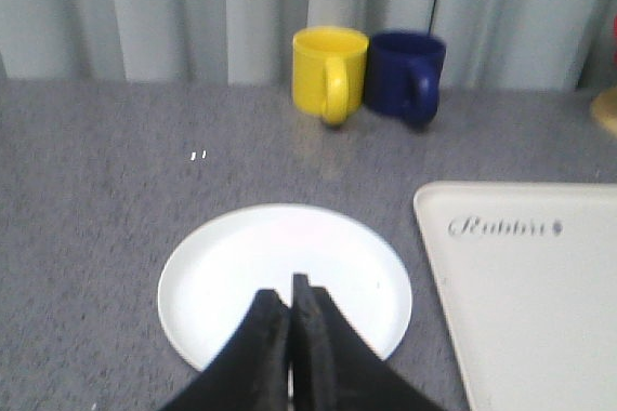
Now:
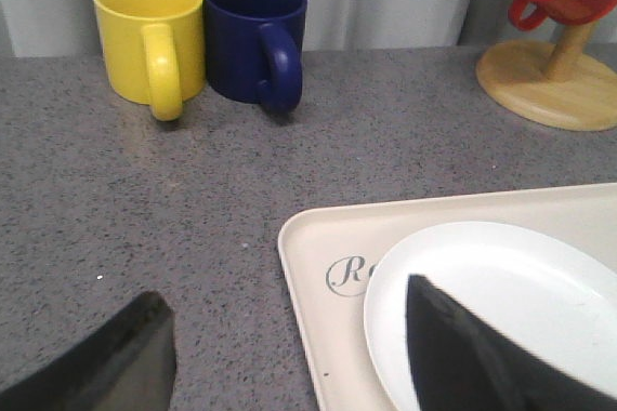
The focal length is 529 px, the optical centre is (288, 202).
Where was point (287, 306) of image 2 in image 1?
[417, 242]
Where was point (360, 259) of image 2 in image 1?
[477, 218]
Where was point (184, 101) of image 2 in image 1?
[347, 113]
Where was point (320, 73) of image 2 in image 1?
[453, 102]
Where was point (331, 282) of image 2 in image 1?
[452, 232]
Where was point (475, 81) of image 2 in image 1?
[589, 115]
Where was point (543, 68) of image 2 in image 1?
out of view
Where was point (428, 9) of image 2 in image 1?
[548, 56]
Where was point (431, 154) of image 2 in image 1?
[542, 160]
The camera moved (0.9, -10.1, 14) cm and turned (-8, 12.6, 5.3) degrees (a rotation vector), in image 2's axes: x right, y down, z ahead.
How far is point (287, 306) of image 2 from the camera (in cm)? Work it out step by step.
Same point in image 1: (417, 242)
Lens distortion: small
Without the rotation = (417, 242) rotated by (8, -12.6, -5.3) degrees = (298, 161)
Shift in y = 161 - 306 = -145 px
Pixels from centre = 161 - 202 = -41 px
Depth = (focal length * move down - pixels from centre * move ahead) / shift = (529 * (-10.1) - (-41) * 14) / (-145) = (-5342.9 - (-574)) / (-145) = -4768.9 / (-145) = 32.9 cm
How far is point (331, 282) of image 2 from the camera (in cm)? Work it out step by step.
Same point in image 1: (452, 232)
Lens distortion: small
Without the rotation = (452, 232) rotated by (8, -12.6, -5.3) degrees = (330, 149)
Shift in y = 149 - 282 = -133 px
Pixels from centre = 149 - 202 = -53 px
Depth = (focal length * move down - pixels from centre * move ahead) / shift = (529 * (-10.1) - (-53) * 14) / (-133) = (-5342.9 - (-742)) / (-133) = -4600.9 / (-133) = 34.6 cm
